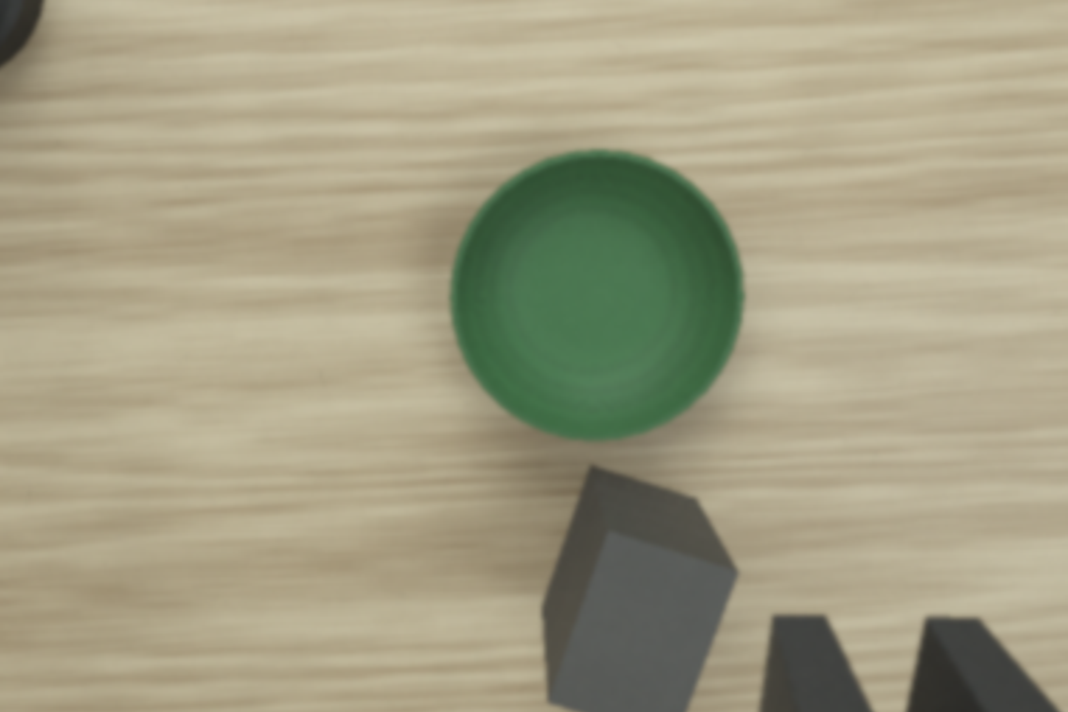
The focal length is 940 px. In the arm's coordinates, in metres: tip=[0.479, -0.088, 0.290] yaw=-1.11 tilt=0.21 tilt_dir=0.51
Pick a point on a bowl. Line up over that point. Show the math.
Bowl: pixel (598, 295)
Where the gripper would land: (595, 290)
Offset right in the picture ≈ 0.002 m
Offset up in the picture ≈ -0.002 m
Picture right, in the arm's axes = (cos(yaw), sin(yaw)) = (cos(-1.11), sin(-1.11)) = (0.445, -0.896)
Picture up, in the arm's axes = (-sin(yaw), cos(yaw)) = (0.896, 0.445)
Move = offset right · picture right + offset up · picture up = 0.002 · (0.445, -0.896) + (-0.002) · (0.896, 0.445) = (-0.001, -0.003) m
New position = tip + move = (0.479, -0.088) + (-0.001, -0.003) = (0.478, -0.091) m
Length of the move = √((-0.001)² + (-0.003)²) = 0.003 m
Lined up before the move (within 0.02 m)? 0.003 < 0.02, so yes
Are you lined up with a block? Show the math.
Block: pixel (634, 604)
Where the gripper would land: (595, 290)
Offset right in the picture ≈ 0.012 m
Offset up in the picture ≈ -0.109 m
Picture right, in the arm's axes = (cos(yaw), sin(yaw)) = (cos(-1.11), sin(-1.11)) = (0.445, -0.896)
Picture up, in the arm's axes = (-sin(yaw), cos(yaw)) = (0.896, 0.445)
Move = offset right · picture right + offset up · picture up = 0.012 · (0.445, -0.896) + (-0.109) · (0.896, 0.445) = (-0.092, -0.059) m
New position = tip + move = (0.479, -0.088) + (-0.092, -0.059) = (0.387, -0.147) m
Length of the move = √((-0.092)² + (-0.059)²) = 0.109 m
Lined up (within 0.02 m)? 0.109 ≥ 0.02, so no
